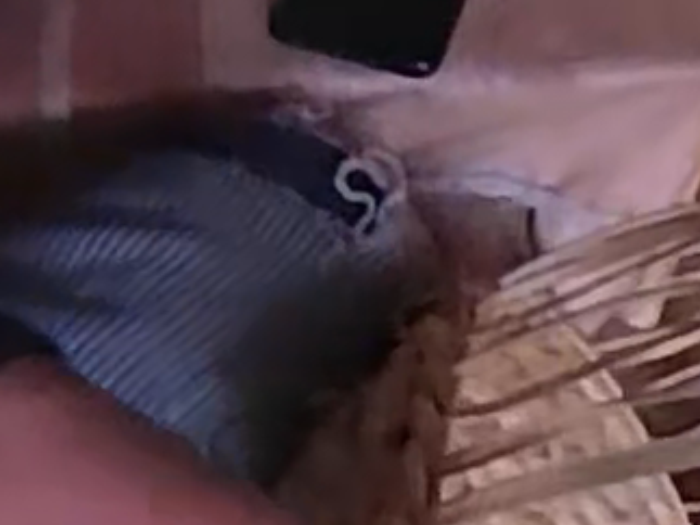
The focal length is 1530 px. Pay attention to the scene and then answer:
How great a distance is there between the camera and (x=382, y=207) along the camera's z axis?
56.5cm

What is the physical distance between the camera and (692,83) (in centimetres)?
64.7

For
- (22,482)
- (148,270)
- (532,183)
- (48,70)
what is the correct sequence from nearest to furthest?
(22,482)
(148,270)
(48,70)
(532,183)

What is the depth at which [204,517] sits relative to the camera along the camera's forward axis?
31.0 centimetres

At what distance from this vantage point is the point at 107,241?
55.0cm

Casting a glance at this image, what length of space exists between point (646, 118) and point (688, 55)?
1.33 inches

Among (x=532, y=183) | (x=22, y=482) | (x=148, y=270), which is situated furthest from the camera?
(x=532, y=183)

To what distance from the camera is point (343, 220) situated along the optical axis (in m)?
0.562

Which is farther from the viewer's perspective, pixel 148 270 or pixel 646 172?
pixel 646 172

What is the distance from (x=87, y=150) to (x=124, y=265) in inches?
2.82

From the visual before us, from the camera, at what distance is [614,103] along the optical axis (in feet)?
2.143

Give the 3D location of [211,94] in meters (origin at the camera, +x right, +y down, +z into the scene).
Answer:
(-0.057, -0.069, 0.625)

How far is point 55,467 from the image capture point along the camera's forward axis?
1.017ft

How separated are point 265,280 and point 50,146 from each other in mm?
118

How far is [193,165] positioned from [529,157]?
17.8 centimetres

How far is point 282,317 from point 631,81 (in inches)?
7.72

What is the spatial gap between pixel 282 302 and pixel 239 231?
0.030 meters

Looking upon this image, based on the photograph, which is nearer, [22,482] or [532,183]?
[22,482]

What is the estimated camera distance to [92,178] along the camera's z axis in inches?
22.99

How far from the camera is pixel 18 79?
2.118 feet

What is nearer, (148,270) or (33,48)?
(148,270)

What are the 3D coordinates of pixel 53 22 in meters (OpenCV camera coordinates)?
(-0.126, -0.101, 0.642)

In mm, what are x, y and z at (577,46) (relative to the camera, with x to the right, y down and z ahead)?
(97, -92, 649)
